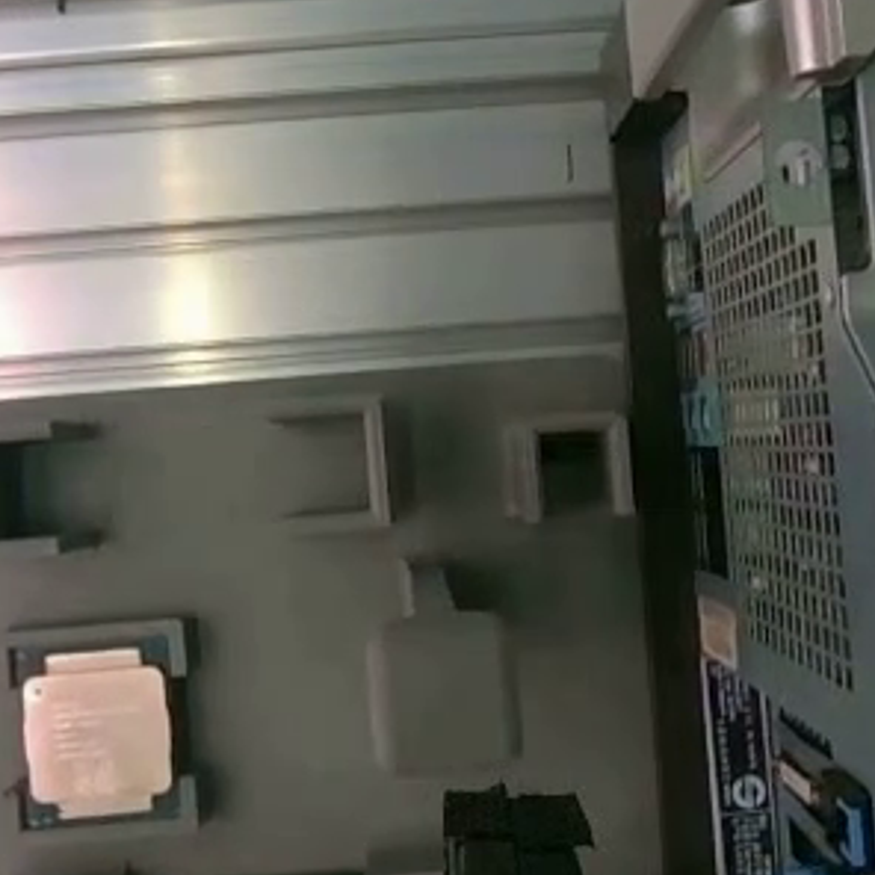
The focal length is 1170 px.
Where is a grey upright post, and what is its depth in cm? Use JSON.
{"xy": [447, 675], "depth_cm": 22.8}
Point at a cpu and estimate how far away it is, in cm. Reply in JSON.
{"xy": [107, 728], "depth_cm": 34.8}
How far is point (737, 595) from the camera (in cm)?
31.3
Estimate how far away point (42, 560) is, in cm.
36.5
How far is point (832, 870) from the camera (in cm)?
24.4
